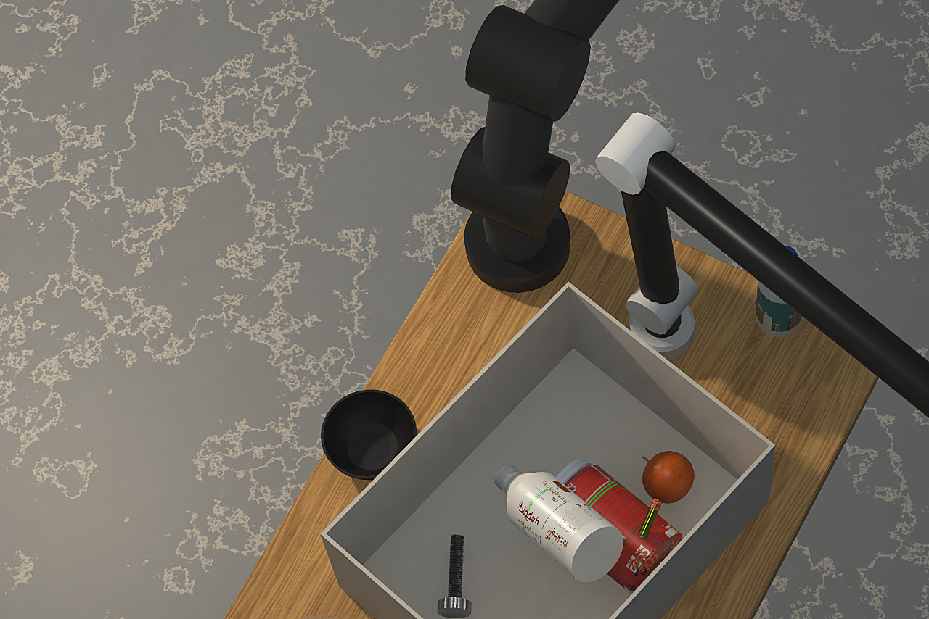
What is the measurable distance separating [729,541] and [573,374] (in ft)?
0.905

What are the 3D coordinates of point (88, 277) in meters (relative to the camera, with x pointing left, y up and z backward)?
(0.579, 0.050, -3.826)

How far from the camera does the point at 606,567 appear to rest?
2.682 meters

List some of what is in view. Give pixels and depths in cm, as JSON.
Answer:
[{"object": "bolt", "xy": [454, 596], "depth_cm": 278.3}, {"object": "battery", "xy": [649, 518], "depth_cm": 272.4}]

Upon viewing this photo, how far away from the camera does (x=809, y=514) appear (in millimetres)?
3576

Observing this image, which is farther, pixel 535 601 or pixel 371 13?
pixel 371 13

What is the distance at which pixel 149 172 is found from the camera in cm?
389.8

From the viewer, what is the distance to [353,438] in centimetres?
290.0

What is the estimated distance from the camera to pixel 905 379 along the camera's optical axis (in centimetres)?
249.5

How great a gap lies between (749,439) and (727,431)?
40mm

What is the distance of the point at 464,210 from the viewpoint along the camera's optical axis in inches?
150.72

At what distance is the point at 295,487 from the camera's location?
143.78 inches

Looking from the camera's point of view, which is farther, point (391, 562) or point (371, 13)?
point (371, 13)

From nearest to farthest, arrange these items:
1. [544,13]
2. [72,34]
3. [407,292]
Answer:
[544,13], [407,292], [72,34]

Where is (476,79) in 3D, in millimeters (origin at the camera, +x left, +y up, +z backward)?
(-13, 250, -2701)

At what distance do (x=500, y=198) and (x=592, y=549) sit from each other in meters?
0.422

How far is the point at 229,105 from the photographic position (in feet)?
12.924

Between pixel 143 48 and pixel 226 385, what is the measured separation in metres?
0.617
